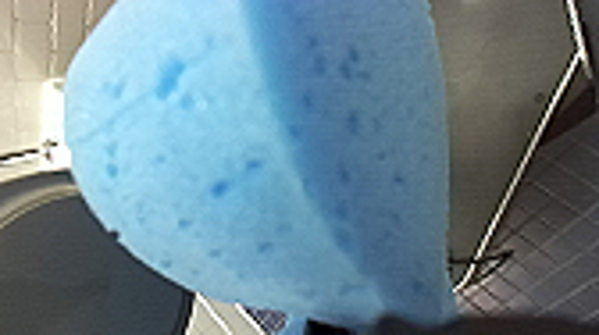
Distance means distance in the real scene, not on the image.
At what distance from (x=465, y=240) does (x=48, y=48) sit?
1.04 m

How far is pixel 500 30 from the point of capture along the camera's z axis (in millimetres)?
365

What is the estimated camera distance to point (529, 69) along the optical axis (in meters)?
0.36

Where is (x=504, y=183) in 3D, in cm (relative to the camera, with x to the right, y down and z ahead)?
(27.0, 1.7, 39.1)

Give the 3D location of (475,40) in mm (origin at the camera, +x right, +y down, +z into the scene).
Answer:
(228, -159, 381)

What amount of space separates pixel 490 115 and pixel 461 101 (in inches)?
1.48

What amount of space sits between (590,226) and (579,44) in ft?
1.50

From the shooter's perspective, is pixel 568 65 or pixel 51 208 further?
pixel 568 65

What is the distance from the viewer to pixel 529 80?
14.11 inches

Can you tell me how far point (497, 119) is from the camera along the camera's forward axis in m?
0.38

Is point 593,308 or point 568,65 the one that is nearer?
point 568,65

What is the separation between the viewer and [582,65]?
0.34 m

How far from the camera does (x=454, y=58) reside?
1.298 feet

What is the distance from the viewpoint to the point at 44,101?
2.811 feet

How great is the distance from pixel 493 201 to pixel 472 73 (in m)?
0.17

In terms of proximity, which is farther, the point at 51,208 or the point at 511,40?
the point at 511,40

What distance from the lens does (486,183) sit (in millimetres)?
400
